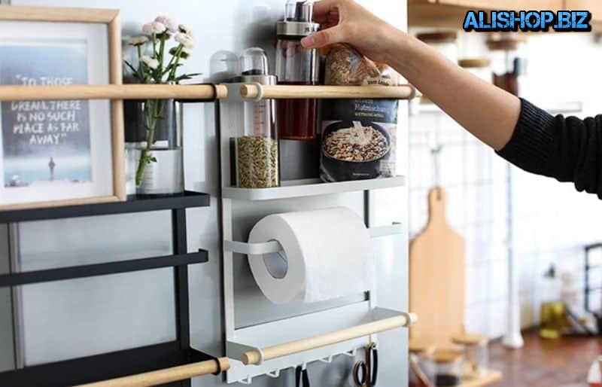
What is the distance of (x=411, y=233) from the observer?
2.37 m

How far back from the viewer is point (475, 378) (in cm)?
222

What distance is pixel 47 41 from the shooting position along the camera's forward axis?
0.90 m

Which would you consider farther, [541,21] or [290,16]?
[541,21]

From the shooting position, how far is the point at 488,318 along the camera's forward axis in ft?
8.74

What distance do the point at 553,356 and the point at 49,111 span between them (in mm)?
1961

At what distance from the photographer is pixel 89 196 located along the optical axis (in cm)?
92

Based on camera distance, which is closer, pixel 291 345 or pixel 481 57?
pixel 291 345

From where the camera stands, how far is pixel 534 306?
2814mm

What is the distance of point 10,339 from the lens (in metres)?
0.95

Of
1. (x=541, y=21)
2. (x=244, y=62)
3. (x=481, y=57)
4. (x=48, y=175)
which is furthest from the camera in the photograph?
(x=481, y=57)

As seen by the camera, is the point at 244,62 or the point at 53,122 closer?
the point at 53,122

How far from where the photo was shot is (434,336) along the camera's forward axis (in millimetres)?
2260

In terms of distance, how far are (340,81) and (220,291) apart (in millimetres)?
324

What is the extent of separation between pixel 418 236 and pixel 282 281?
4.00 feet

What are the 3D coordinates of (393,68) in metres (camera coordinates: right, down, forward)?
(0.13, -0.18, 1.17)

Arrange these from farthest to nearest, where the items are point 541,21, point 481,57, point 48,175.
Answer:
point 481,57 → point 541,21 → point 48,175

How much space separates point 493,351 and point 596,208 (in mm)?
773

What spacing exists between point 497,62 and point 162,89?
1.90 meters

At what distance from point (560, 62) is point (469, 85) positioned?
1832 mm

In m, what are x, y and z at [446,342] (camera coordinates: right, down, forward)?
(0.40, 0.41, 2.27)

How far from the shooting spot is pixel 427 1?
71.9 inches

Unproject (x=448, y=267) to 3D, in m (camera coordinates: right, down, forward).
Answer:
(0.40, 0.20, 2.29)
